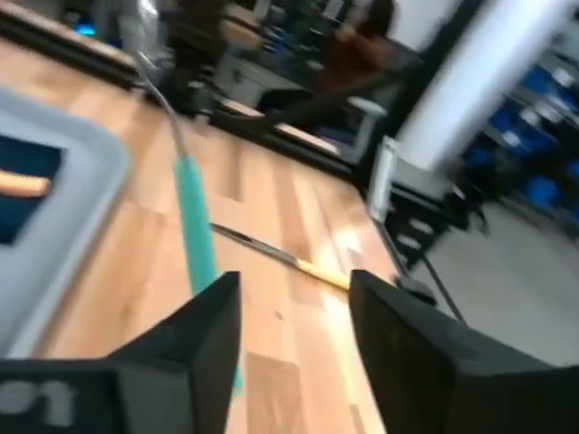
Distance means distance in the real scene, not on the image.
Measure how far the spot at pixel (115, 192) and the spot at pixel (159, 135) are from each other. Approx. 20.5 centimeters.
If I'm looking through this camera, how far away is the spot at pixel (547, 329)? Approx. 295.1 centimeters.
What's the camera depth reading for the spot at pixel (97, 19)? Approx. 180.6 centimeters.
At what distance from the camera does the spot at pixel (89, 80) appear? Approx. 57.0 centimeters.
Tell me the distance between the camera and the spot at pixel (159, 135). Approx. 53.5 centimeters.
